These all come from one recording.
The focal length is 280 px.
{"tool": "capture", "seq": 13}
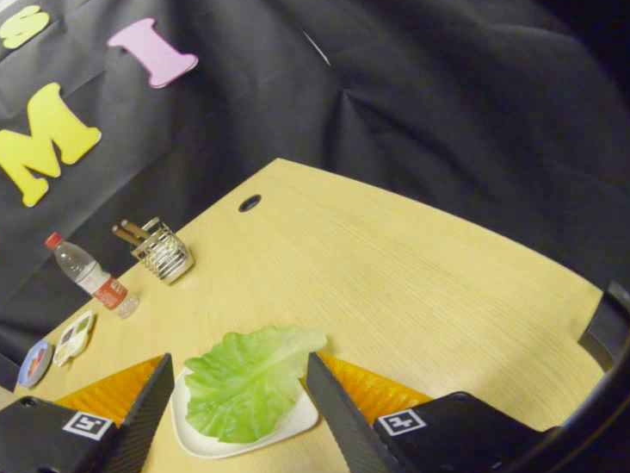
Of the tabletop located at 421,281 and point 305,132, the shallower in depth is the tabletop located at 421,281.
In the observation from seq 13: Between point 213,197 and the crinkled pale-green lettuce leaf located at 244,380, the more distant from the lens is point 213,197.
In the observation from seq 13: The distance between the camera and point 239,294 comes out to 13.1 in.
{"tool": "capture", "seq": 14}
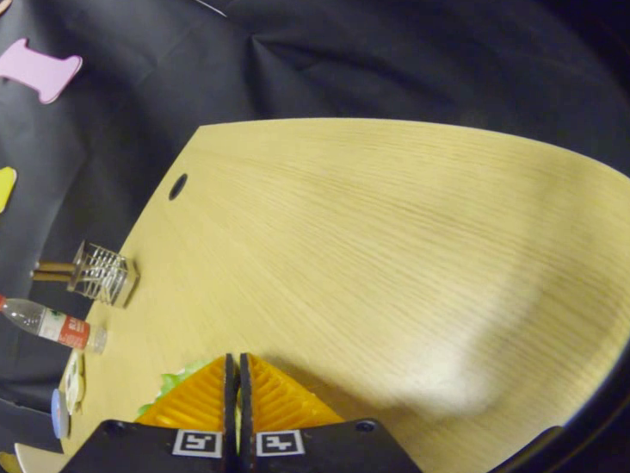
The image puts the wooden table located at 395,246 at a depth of 5.5 in.
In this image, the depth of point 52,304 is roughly 20.0 in.
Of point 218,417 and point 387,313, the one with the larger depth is point 387,313.
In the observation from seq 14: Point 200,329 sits 8.1 in from the camera.
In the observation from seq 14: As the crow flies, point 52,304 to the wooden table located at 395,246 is 35.2 in.
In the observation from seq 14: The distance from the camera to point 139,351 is 10.0 in.
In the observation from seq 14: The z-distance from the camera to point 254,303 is 7.2 in.
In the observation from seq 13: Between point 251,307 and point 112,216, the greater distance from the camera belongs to point 112,216.
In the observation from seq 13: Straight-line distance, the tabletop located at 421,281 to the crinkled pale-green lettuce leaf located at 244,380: 6.9 in.
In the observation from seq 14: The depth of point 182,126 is 24.2 in.
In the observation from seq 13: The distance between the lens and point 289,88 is 29.0 in.
